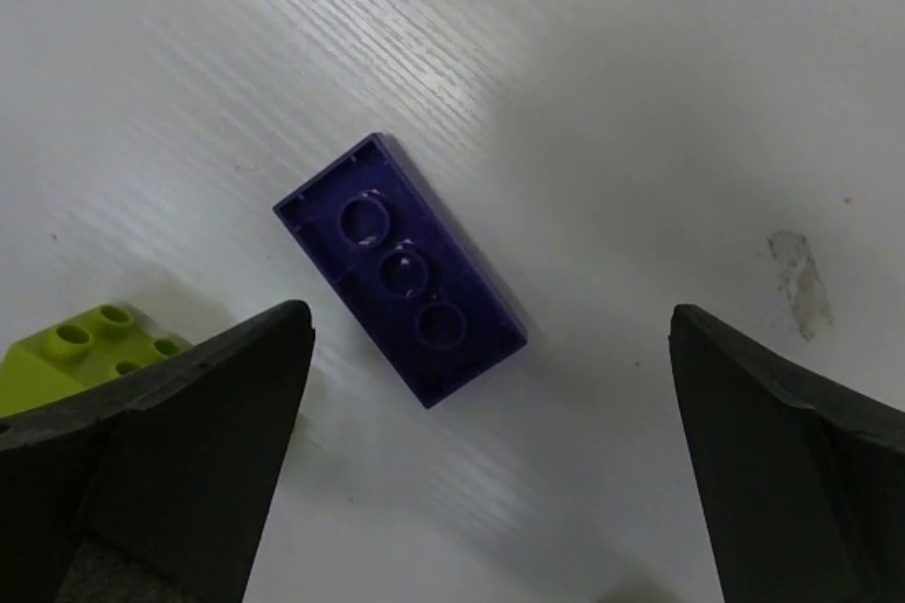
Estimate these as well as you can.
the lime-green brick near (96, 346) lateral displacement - 97 millimetres left.
